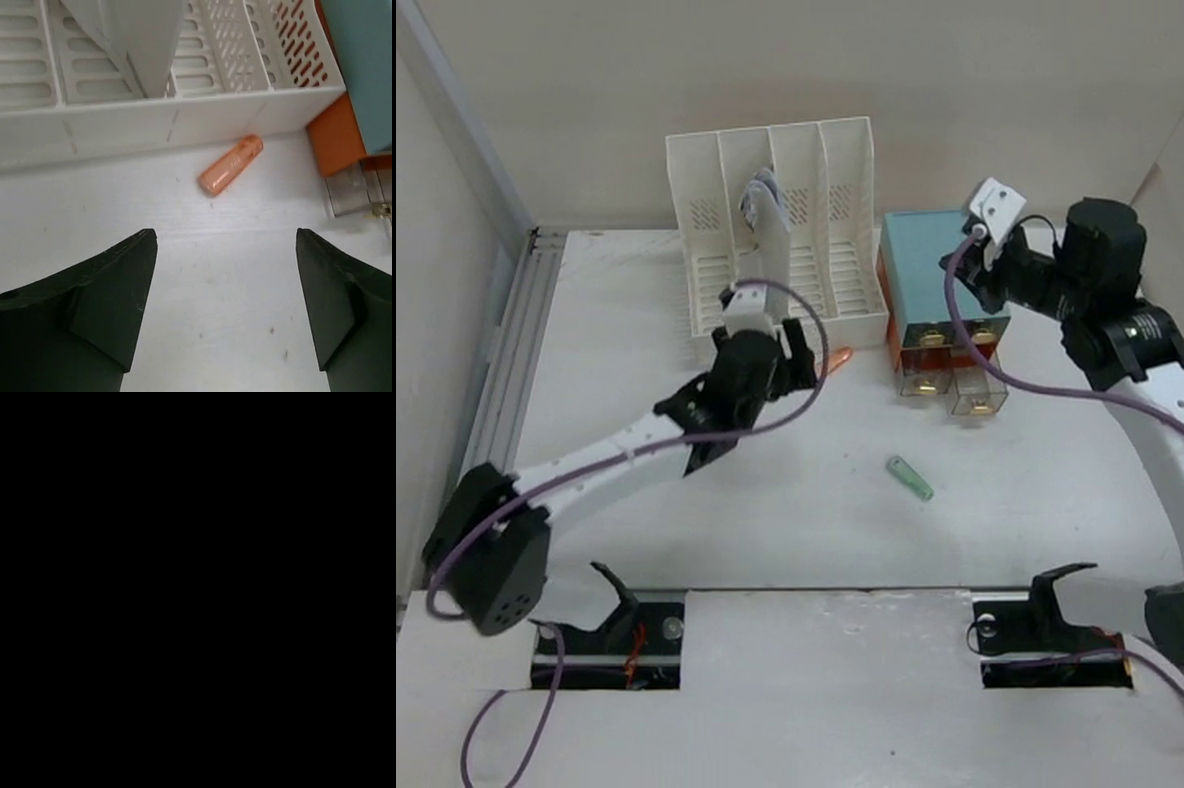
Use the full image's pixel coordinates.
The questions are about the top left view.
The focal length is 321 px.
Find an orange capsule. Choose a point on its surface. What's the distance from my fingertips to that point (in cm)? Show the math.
Where the fingertips would meet: at (223, 235), depth ≈ 14.9 cm
Orange capsule: at (232, 163), depth ≈ 32.4 cm
Ahead = object depth − fingertip depth = 32.4 − 14.9 = 17.5 cm
Right of the fingertips ≈ 0.2 cm
Down from the fingertips ≈ -5.4 cm
Distance = √(ahead² + right² + down²) = √(17.5² + 0.2² + (-5.4)²) = 18.3 cm
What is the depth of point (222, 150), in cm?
33.8
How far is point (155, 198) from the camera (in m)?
0.302
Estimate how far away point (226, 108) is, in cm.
27.0
